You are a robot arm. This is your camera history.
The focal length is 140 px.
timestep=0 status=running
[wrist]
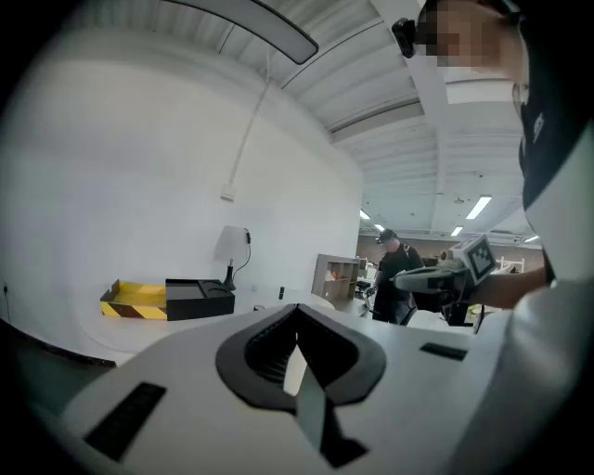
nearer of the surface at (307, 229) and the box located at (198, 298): The box located at (198, 298)
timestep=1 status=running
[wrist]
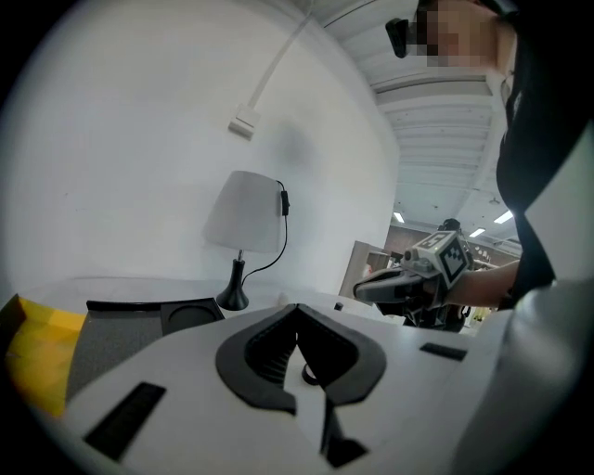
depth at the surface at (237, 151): 42 cm
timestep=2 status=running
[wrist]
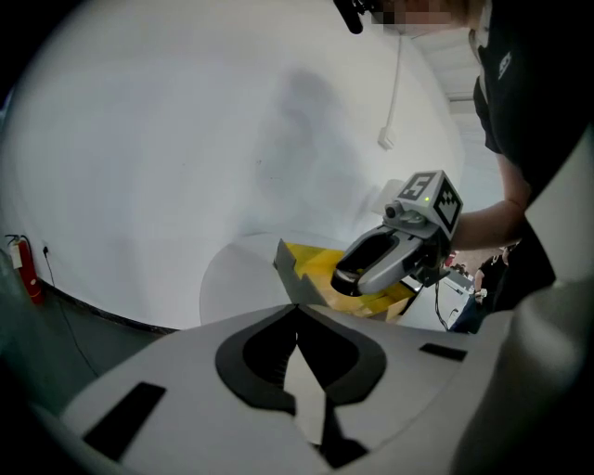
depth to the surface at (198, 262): 47 cm
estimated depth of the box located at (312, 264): 33 cm
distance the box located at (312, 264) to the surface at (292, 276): 13 cm
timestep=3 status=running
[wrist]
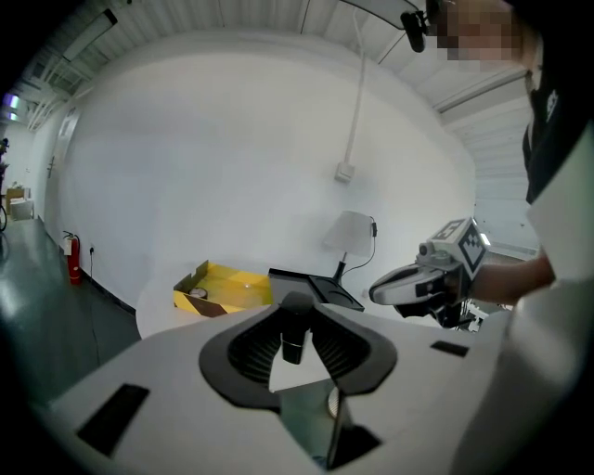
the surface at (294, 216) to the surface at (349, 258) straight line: 40 cm
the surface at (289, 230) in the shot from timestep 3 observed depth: 71 cm
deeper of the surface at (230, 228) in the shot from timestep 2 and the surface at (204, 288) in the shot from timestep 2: The surface at (230, 228) in the shot from timestep 2
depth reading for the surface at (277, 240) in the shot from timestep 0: 113 cm
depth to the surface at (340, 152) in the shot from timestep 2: 51 cm
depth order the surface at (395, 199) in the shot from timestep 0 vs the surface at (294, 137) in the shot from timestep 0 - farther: The surface at (395, 199) in the shot from timestep 0
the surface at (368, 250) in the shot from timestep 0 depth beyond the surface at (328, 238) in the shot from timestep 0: 241 cm
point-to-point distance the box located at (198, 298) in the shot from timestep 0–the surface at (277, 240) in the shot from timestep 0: 77 cm
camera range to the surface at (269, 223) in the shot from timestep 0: 108 cm
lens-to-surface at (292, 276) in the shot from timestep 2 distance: 21 cm
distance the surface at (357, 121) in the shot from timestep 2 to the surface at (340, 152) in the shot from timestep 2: 18 cm
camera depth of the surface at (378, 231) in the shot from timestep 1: 143 cm
